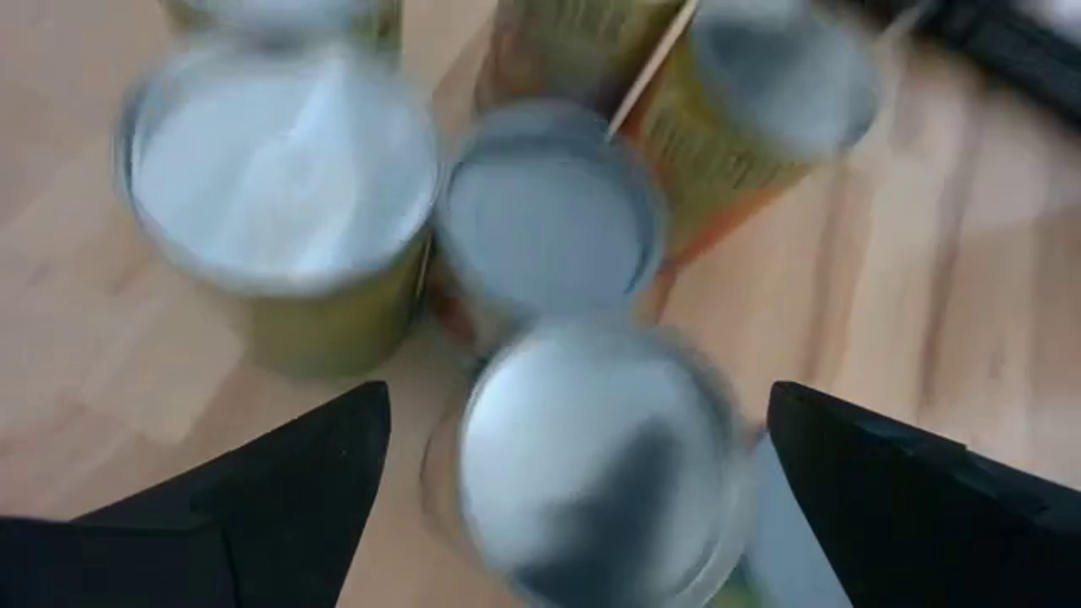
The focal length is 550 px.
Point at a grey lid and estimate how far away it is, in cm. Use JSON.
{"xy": [384, 132], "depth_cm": 12.7}
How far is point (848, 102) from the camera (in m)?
0.170
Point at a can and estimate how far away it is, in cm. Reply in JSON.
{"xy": [279, 151], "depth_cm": 11.8}
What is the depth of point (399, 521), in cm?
19.0
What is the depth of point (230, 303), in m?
0.124
